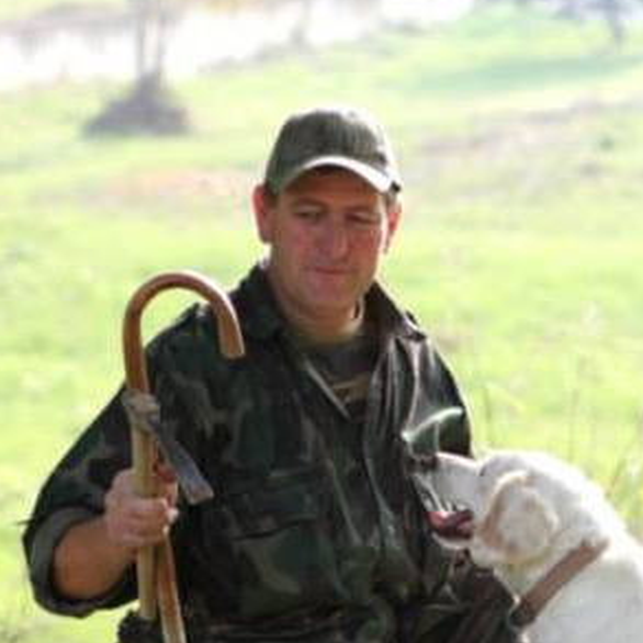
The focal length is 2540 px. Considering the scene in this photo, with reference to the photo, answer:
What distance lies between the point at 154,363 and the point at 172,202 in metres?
27.5

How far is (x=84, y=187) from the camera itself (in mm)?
35430

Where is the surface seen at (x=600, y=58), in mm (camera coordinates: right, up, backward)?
(6217, 5876, -56627)

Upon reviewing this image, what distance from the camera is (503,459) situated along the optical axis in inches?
246

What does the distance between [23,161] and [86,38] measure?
10883 millimetres

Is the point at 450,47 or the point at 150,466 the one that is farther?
the point at 450,47

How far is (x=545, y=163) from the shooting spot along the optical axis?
35643mm

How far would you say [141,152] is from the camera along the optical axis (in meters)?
39.8

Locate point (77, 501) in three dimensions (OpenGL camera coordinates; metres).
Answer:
(-0.57, -0.42, -6.01)

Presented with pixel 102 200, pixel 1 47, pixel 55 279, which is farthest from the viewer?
pixel 1 47

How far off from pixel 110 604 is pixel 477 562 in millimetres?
913

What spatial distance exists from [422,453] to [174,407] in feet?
2.31

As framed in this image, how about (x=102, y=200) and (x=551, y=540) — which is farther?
(x=102, y=200)

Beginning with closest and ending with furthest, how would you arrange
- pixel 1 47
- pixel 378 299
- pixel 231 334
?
pixel 231 334, pixel 378 299, pixel 1 47

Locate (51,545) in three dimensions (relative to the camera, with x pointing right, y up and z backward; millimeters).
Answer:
(-631, -524, -5955)

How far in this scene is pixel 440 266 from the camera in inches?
1013

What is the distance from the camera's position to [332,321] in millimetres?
6302

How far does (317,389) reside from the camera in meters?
6.22

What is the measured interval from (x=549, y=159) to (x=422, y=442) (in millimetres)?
29939

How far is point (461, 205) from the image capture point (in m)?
31.9

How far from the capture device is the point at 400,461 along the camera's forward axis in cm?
636

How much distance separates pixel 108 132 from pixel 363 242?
36.7 m

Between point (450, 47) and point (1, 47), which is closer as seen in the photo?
point (1, 47)
